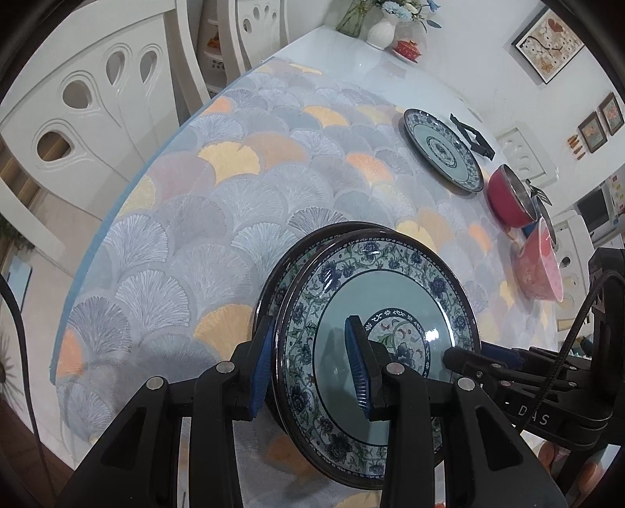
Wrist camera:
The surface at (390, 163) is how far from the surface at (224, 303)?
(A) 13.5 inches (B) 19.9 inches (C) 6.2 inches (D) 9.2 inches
(D)
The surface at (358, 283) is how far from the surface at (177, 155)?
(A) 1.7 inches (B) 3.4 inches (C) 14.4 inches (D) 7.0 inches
(D)
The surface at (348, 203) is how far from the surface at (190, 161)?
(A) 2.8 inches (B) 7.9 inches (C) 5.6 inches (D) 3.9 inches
(C)
